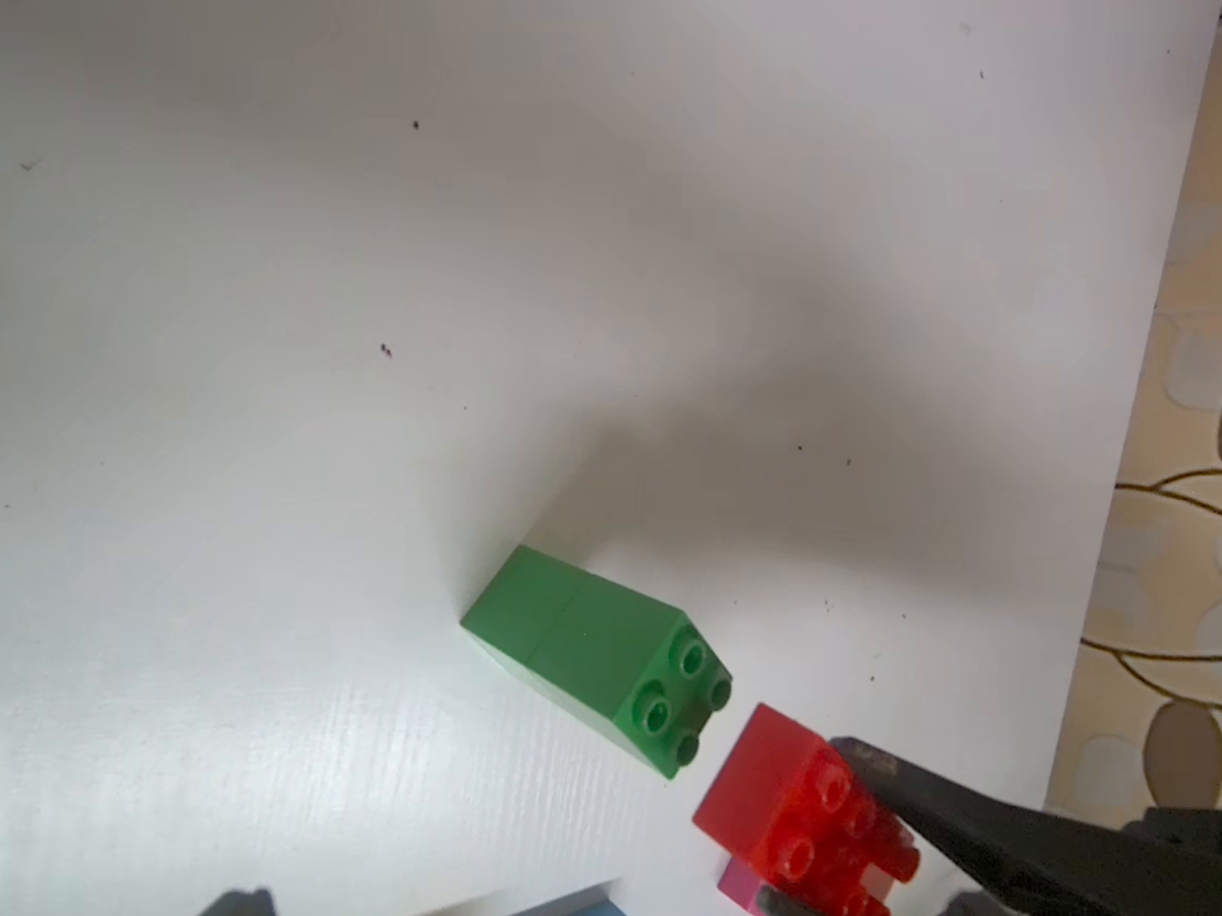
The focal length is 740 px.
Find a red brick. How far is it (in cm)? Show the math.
Location: (796, 828)
Edges: (723, 768), (910, 878)
Size in pixels = sqrt((910 - 723)**2 + (878 - 768)**2) = 217 px
Real size ~ 5.5 cm
Distance = focal length * real size / size in pixels = 740 * 5.5 / 217 = 18.8 cm
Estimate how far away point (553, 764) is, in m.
0.264
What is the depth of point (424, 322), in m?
0.205
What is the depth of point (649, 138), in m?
0.244
